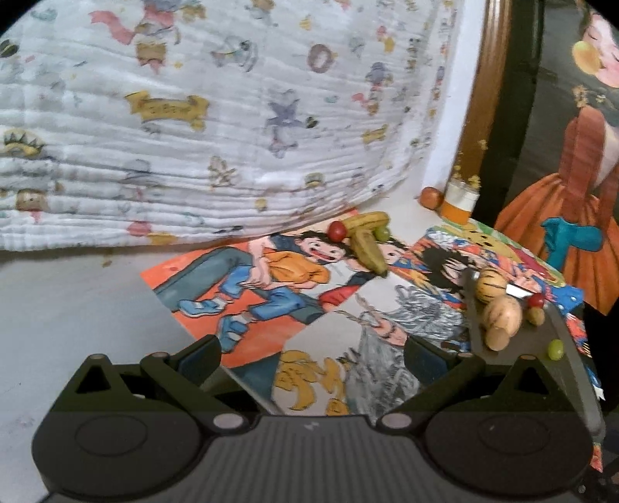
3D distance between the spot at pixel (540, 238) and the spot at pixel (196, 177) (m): 1.028
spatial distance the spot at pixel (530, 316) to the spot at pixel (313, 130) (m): 0.390
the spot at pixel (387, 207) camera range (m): 0.623
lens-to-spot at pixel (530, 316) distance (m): 0.325
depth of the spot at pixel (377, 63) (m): 0.312
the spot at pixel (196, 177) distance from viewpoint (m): 0.231
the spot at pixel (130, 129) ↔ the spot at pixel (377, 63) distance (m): 0.321
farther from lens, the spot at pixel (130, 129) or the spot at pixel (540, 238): spot at pixel (540, 238)
